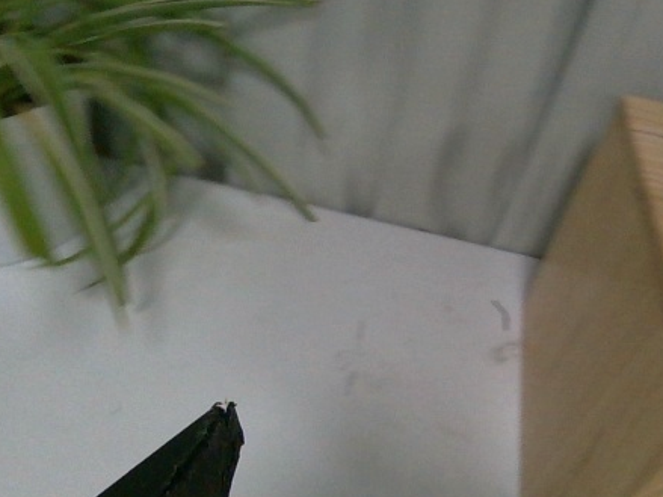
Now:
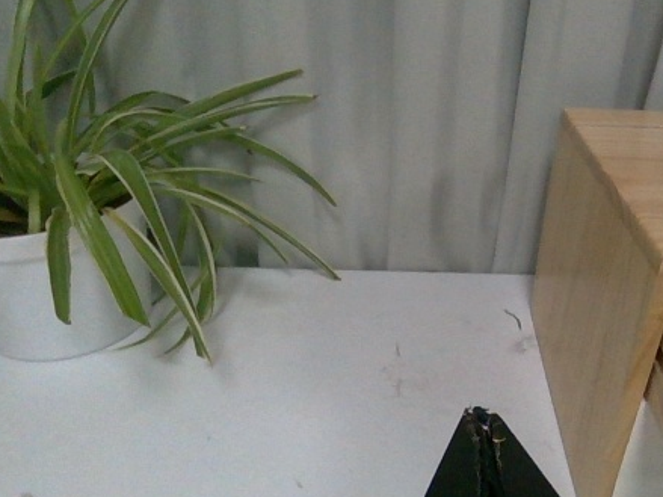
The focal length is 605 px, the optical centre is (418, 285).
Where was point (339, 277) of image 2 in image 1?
[315, 217]
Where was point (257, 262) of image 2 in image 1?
[225, 179]
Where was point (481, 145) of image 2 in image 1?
[511, 107]
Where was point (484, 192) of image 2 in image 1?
[502, 161]
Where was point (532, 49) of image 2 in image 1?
[606, 5]
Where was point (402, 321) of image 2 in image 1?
[374, 291]
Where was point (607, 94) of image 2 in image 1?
out of view
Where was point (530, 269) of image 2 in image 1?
[538, 252]
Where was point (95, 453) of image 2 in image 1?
out of view
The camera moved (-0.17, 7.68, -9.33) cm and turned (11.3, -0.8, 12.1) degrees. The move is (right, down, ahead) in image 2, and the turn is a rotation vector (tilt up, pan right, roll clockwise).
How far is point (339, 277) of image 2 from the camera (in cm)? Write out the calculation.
Same point in image 1: (315, 217)
Lens distortion: small
With the camera's turn undone = (315, 217) rotated by (-11.3, 0.8, -12.1) degrees = (324, 358)
Shift in y = 358 - 277 = 81 px
Pixels from centre = 358 - 285 = 73 px
Depth = (focal length · move down - pixels from centre · move ahead) / shift = (605 · 7.68 - 73 · (-9.33)) / 81 = (4646.4 - (-681.09)) / 81 = 5327.49 / 81 = 65.8 cm
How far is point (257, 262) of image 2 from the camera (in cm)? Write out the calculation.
Same point in image 1: (225, 179)
Lens distortion: small
With the camera's turn undone = (225, 179) rotated by (-11.3, 0.8, -12.1) degrees = (231, 340)
Shift in y = 340 - 262 = 78 px
Pixels from centre = 340 - 285 = 55 px
Depth = (focal length · move down - pixels from centre · move ahead) / shift = (605 · 7.68 - 55 · (-9.33)) / 78 = (4646.4 - (-513.15)) / 78 = 5159.55 / 78 = 66.1 cm
